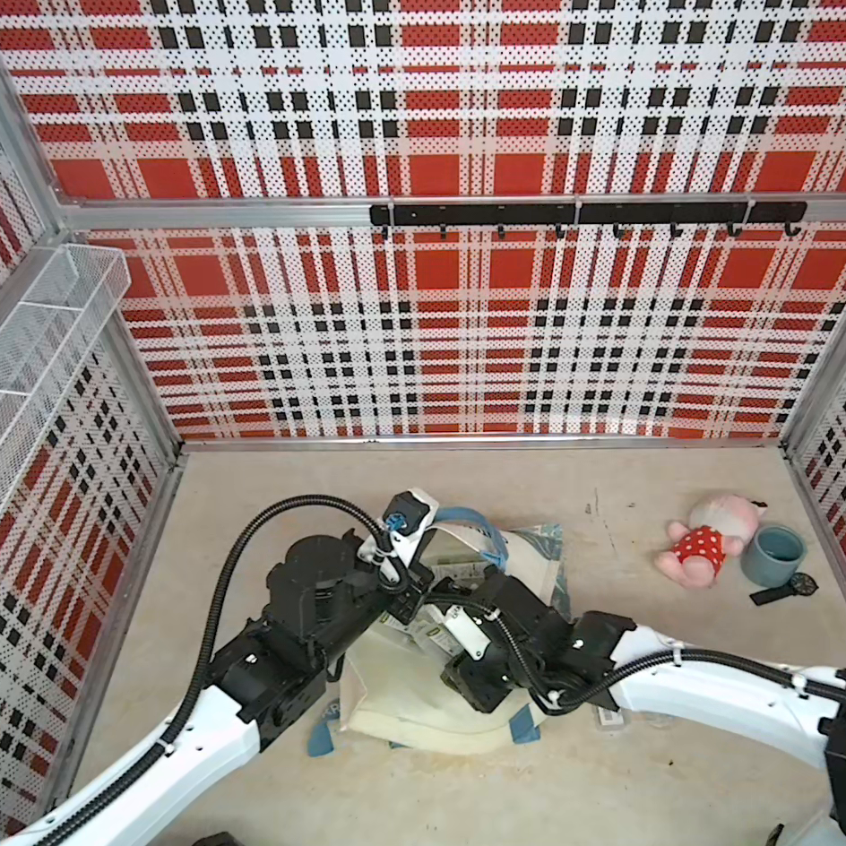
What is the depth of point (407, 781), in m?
0.852
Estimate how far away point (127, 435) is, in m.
1.145
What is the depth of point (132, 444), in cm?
115.8
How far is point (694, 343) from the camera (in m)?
1.128
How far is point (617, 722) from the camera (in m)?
0.883
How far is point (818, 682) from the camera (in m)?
0.470
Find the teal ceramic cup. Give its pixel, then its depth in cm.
(778, 551), 103.3 cm
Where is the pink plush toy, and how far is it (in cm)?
(713, 532), 101.8 cm
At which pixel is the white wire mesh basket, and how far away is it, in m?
(69, 310), 0.792 m
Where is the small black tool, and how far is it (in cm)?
(801, 582), 103.2 cm
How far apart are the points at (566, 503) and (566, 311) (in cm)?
32.2
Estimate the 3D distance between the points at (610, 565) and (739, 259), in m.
0.510
